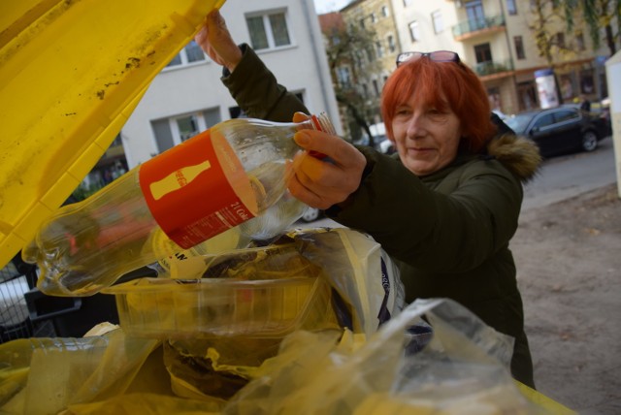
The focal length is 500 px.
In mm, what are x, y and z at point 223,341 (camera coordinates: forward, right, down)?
(893, -154, 238)

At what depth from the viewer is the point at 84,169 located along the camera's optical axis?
941mm

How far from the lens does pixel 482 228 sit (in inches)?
48.9

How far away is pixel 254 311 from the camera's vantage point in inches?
35.8

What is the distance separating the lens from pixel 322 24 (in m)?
25.6

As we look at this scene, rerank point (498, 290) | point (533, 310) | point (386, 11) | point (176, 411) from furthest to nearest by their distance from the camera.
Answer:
point (386, 11) → point (533, 310) → point (498, 290) → point (176, 411)

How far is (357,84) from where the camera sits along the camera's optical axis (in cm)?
2350

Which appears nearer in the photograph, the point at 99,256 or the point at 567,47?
the point at 99,256

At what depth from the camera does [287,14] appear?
679 inches

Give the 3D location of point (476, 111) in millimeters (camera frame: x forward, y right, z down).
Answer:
(1761, 582, -337)

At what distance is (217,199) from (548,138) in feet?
51.0

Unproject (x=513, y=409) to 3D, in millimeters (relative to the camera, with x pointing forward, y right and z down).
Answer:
(573, 231, 230)

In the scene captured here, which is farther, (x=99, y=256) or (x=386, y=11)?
(x=386, y=11)

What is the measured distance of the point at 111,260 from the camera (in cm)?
118

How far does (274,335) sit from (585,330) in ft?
12.6

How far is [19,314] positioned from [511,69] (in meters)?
37.6

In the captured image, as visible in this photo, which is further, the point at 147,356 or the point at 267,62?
the point at 267,62

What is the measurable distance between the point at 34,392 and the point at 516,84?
39019 mm

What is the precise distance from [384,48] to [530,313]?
117 ft

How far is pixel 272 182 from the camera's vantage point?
1.09 meters

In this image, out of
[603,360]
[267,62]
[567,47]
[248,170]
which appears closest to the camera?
[248,170]

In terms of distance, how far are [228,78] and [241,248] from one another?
0.96 m

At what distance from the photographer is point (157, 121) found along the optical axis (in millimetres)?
16156
